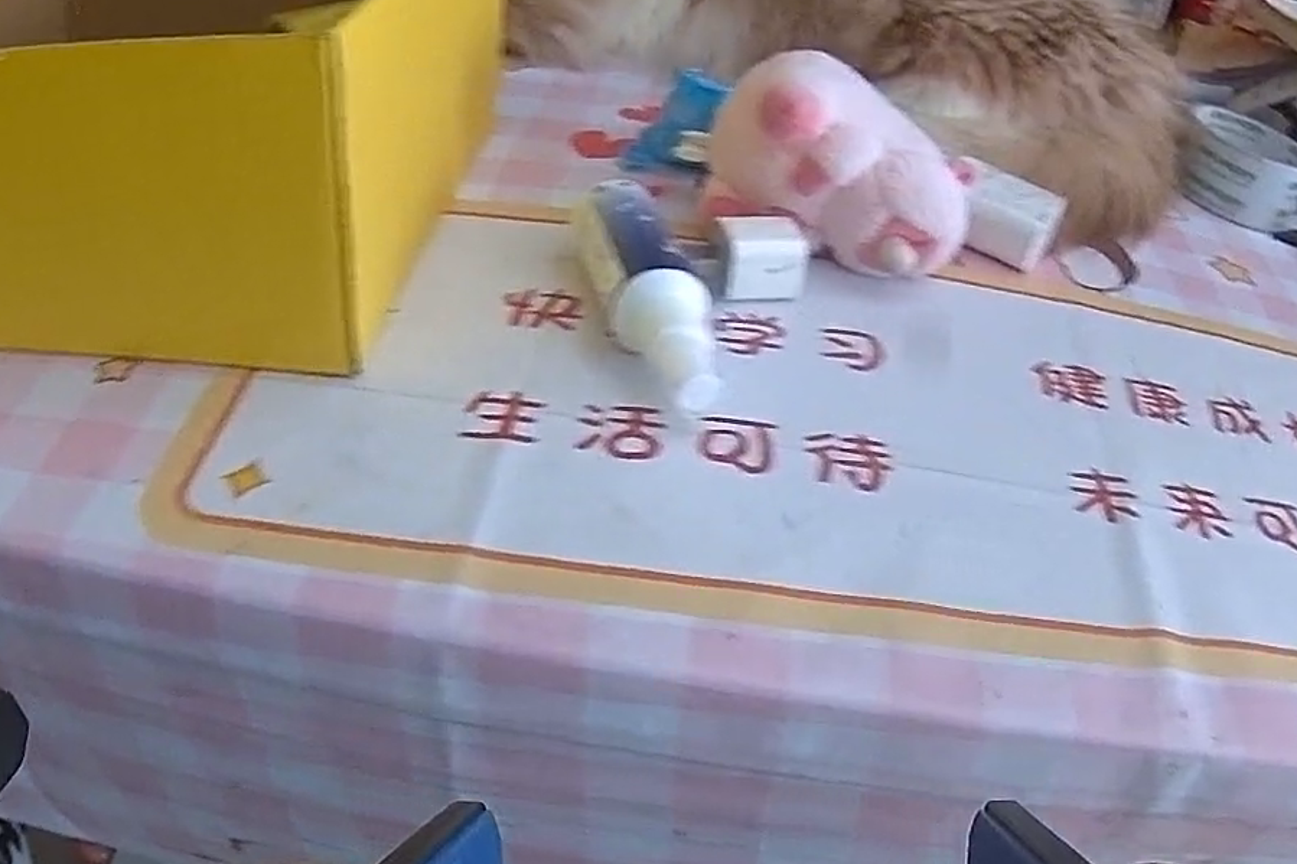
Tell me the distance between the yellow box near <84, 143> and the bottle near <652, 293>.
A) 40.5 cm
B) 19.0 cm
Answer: B
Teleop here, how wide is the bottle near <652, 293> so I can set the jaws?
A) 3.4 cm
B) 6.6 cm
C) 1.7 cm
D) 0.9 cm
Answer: A
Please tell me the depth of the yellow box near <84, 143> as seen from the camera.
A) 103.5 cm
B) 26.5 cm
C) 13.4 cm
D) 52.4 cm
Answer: B
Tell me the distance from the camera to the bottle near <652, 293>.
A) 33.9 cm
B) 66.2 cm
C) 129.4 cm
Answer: A
